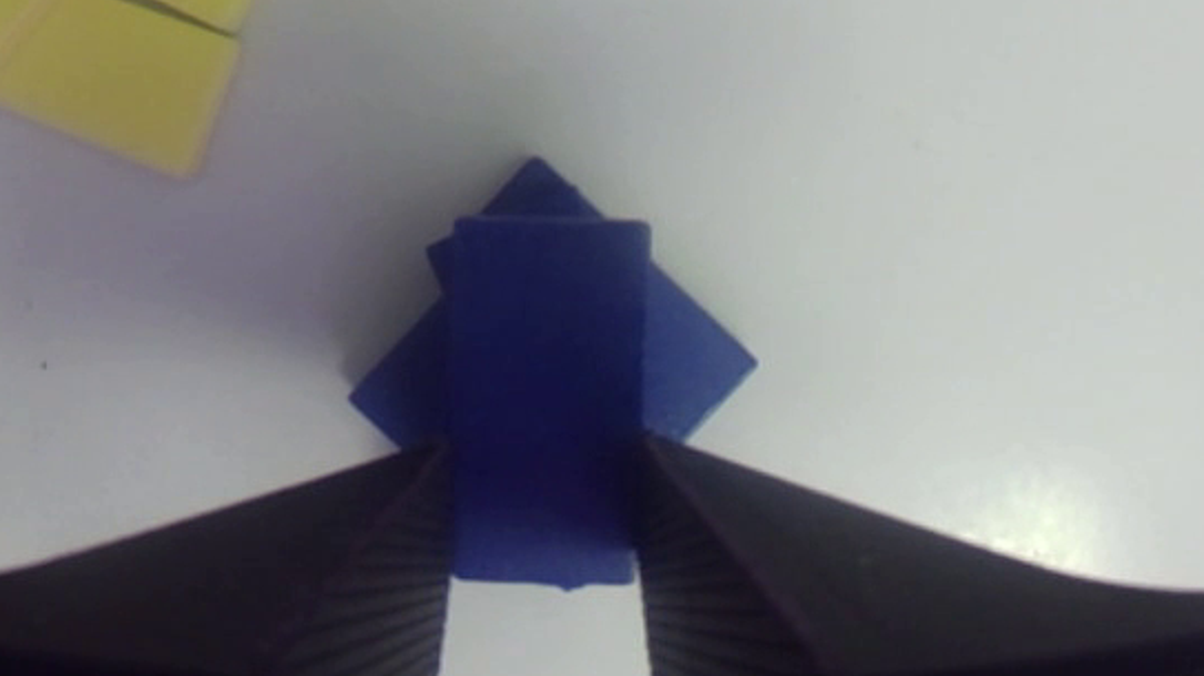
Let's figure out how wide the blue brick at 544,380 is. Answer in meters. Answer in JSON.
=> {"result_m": 0.025}
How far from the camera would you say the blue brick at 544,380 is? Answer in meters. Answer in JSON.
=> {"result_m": 0.131}
